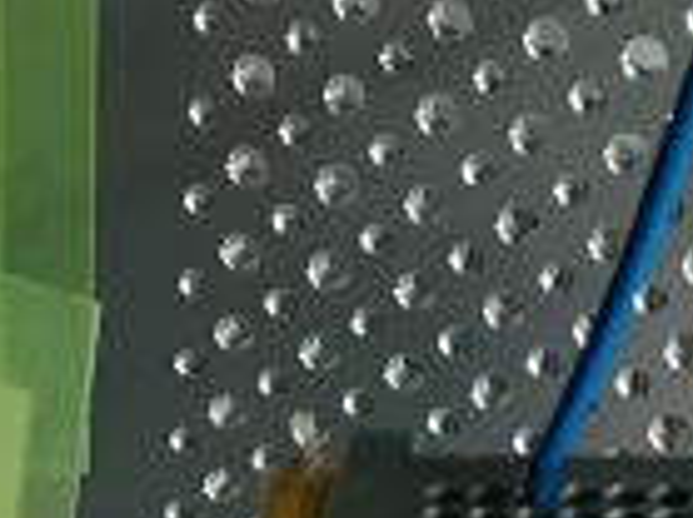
> Where along the depth axis is the surface at (176,480), counting from the camera? Measure in centimeters. Just the number.
36.2
> Along the viewing direction, how far away is the surface at (147,276)? Measure in centimeters. Just the number.
34.5
> how far away is the surface at (401,346) from the surface at (157,67)
Measure in centimeters. Just the number.
7.9
> Depth reading at the surface at (331,22)? Measure in centimeters. Just the number.
31.1
> The surface at (341,246) is how far from the camera? Measure in centimeters. Just the number.
32.8
> From this vantage point, how far off is the surface at (530,181)? Measure in centimeters. Just the number.
30.9
> What is the depth value of the surface at (157,67)? Measure in centimeters. Just the number.
32.7
> Tell me how far into the scene the surface at (401,346) sits, measured from the camera. Measure in centimeters. Just the number.
33.2
